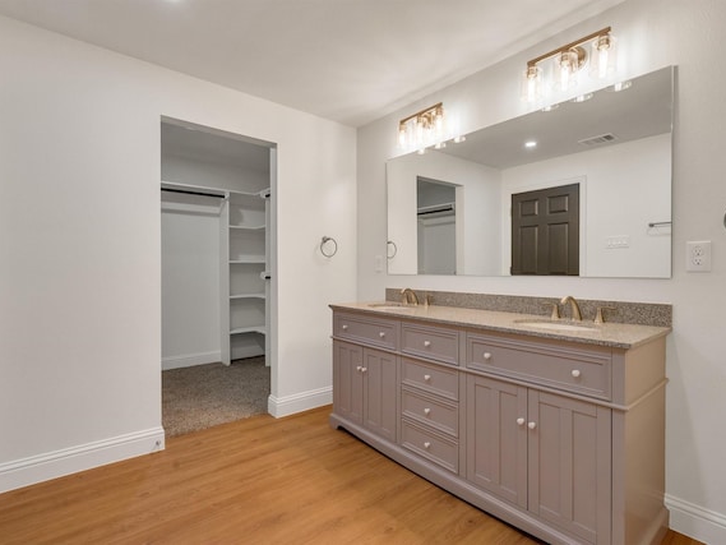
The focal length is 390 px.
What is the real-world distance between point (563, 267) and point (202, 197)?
3.94 m

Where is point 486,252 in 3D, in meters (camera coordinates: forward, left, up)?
(2.40, -0.78, 0.13)

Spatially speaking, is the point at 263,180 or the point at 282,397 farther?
the point at 263,180

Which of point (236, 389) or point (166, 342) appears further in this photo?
point (166, 342)

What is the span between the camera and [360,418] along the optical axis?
8.43 feet

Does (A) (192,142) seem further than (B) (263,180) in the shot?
No

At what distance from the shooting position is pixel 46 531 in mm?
1736

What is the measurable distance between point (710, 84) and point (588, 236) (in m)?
0.76

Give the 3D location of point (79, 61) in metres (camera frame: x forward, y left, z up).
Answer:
(2.23, 1.60, 1.19)

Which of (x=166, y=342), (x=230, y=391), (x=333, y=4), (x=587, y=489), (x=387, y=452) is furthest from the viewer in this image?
(x=166, y=342)

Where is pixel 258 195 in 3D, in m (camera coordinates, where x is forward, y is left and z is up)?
(4.66, 1.25, 0.92)

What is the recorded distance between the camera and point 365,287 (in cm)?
341

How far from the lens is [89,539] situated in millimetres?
1685

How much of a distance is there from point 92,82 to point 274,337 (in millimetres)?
1992

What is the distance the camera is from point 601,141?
190 cm

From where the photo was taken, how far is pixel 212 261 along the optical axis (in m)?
4.65

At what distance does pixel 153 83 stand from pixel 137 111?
222 millimetres

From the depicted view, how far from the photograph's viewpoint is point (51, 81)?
216 cm

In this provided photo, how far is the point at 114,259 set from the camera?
2.34 m

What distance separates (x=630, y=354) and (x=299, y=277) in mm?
2346

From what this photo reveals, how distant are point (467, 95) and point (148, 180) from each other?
2.11 meters

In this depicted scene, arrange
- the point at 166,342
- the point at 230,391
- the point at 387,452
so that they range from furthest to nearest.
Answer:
the point at 166,342, the point at 230,391, the point at 387,452

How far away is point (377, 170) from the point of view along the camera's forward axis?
326cm
